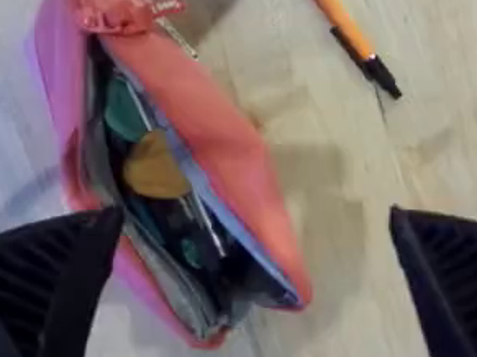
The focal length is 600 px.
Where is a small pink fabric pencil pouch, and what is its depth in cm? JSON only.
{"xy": [104, 45], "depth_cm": 28.4}
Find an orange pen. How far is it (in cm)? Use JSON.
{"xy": [348, 35], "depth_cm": 39.0}
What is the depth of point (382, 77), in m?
0.395
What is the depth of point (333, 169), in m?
0.403
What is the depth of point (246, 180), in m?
0.330
